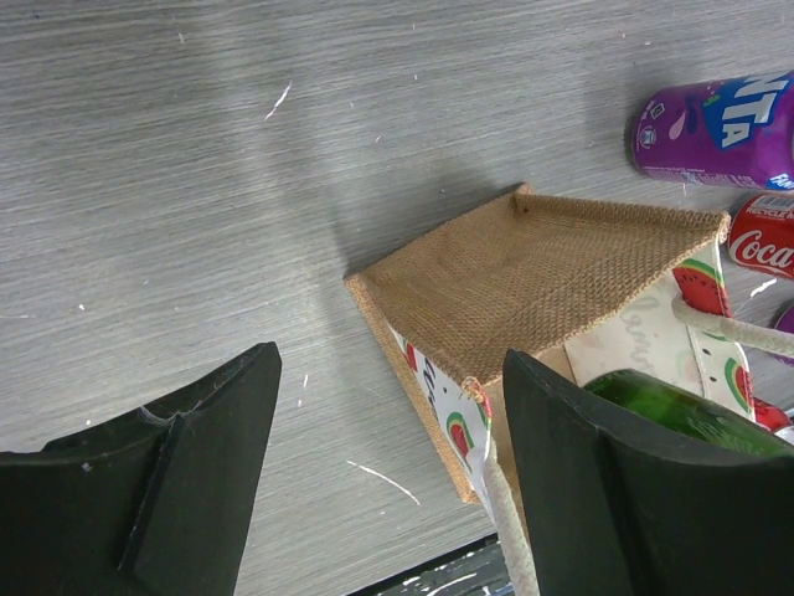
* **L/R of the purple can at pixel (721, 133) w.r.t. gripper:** right
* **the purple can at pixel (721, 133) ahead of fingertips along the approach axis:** 170 millimeters
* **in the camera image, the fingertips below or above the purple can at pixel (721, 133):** below
